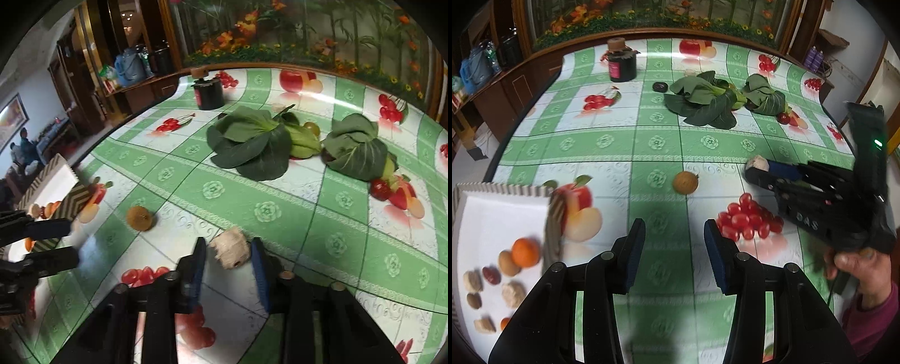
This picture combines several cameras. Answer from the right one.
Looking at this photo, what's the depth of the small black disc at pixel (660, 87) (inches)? About 10.4 in
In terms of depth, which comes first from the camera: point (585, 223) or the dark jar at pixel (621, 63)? Point (585, 223)
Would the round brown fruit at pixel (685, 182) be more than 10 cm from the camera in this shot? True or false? True
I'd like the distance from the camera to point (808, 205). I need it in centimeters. About 10.2 cm
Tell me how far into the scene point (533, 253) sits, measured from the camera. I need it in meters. About 0.115 m
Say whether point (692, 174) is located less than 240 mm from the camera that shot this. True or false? True
